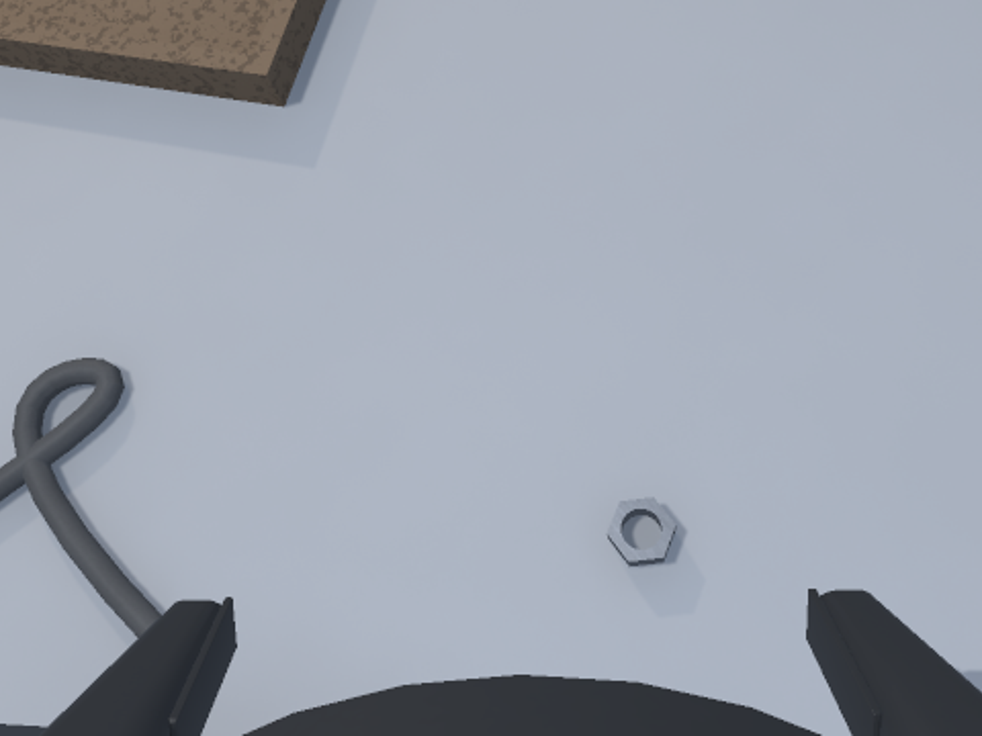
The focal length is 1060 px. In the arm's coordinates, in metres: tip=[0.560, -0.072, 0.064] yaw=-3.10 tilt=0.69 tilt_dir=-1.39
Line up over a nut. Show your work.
Nut: at (641, 510)
Where the gripper would land, going straight down: (575, 675)
Offset right in the image ≈ 0.016 m
Offset up in the image ≈ 0.033 m
Image right, in the arm's axes = (cos(yaw), sin(yaw)) = (cos(-3.10), sin(-3.10)) = (-0.999, -0.042)
Image up, in the arm's axes = (-sin(yaw), cos(yaw)) = (0.042, -0.999)
Move = offset right · image right + offset up · image up = 0.016 · (-0.999, -0.042) + 0.033 · (0.042, -0.999) = (-0.015, -0.034) m
Target = tip + move = (0.560, -0.072) + (-0.015, -0.034) = (0.545, -0.106) m
Distance to move = √((-0.015)² + (-0.034)²) = 0.037 m
Lined up before the move (within 0.02 m)? 0.037 ≥ 0.02, so no
